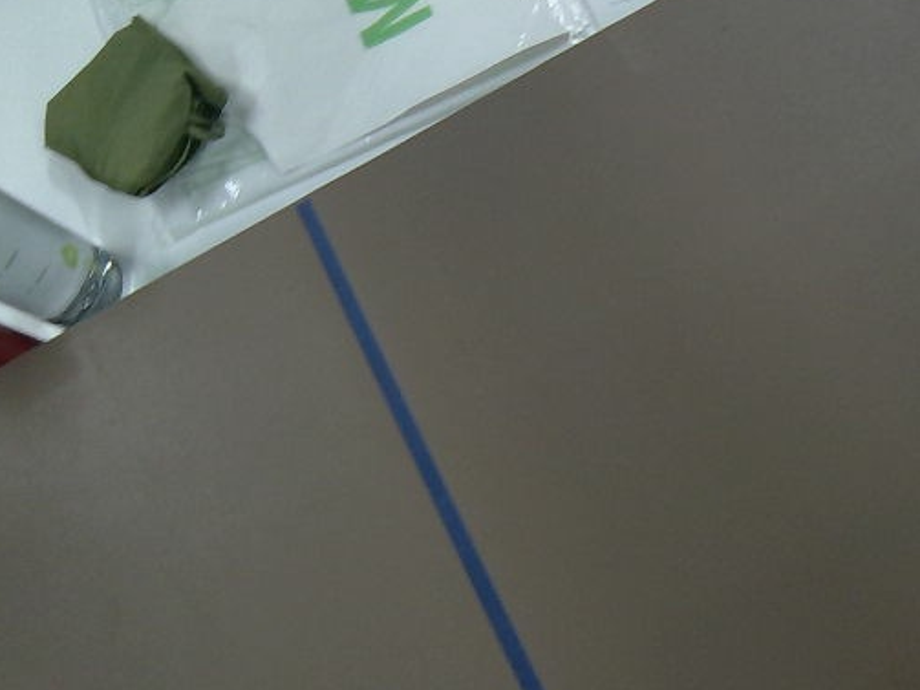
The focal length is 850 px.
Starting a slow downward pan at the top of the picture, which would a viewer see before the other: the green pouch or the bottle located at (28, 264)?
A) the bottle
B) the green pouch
B
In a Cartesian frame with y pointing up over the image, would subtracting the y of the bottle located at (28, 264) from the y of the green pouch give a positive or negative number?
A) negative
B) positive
B
